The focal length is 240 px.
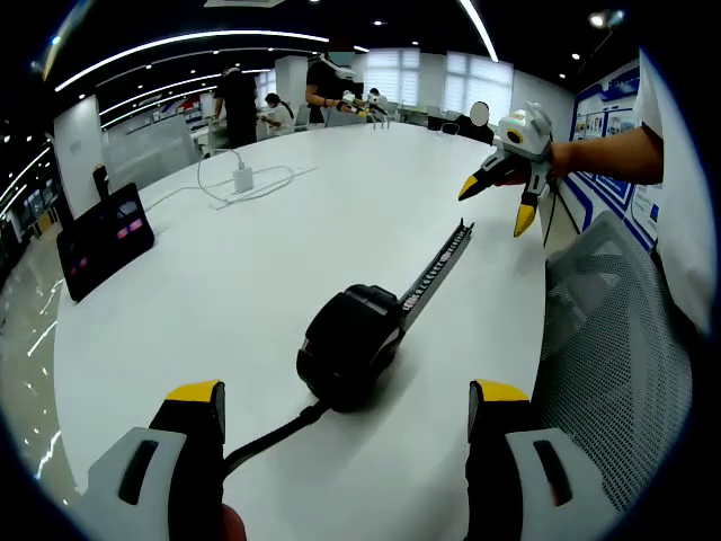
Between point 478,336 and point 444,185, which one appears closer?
point 478,336

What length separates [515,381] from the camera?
0.584 feet

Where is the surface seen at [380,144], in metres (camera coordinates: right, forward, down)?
(0.109, 0.894, -0.542)

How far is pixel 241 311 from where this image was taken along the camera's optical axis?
0.238m

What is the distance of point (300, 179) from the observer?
53.8 cm

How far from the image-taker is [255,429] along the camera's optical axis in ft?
0.485

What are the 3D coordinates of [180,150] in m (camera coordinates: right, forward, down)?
(-0.790, 0.766, -0.565)

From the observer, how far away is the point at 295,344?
0.702ft

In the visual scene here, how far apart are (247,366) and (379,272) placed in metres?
0.186

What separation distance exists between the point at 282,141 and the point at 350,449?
1.182 meters

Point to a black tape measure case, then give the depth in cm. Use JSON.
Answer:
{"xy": [349, 342], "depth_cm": 12.8}

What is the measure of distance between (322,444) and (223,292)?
0.672 ft

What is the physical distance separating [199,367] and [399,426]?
0.615 ft

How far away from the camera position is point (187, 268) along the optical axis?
0.287 meters

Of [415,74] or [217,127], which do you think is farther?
[415,74]

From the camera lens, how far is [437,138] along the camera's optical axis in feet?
4.080

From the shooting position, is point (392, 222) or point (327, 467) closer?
point (327, 467)

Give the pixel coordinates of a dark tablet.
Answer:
(103, 237)

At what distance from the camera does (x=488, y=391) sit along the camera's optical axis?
88 millimetres
